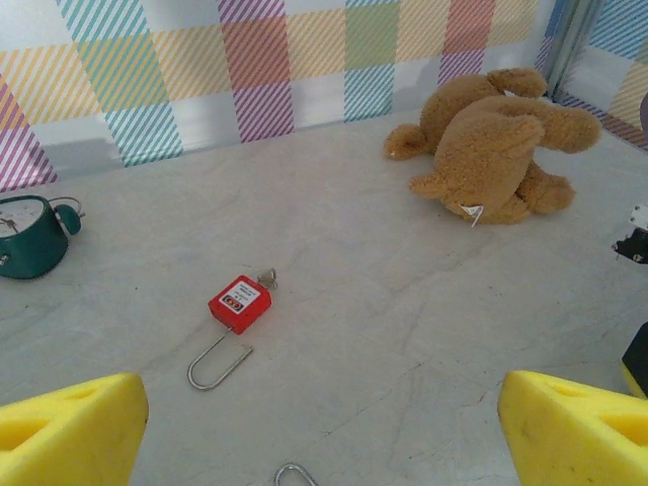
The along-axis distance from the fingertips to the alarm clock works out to 29 cm.
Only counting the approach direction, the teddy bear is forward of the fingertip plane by 35 cm.
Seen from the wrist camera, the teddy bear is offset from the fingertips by 17 cm to the right.
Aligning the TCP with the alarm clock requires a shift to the left.
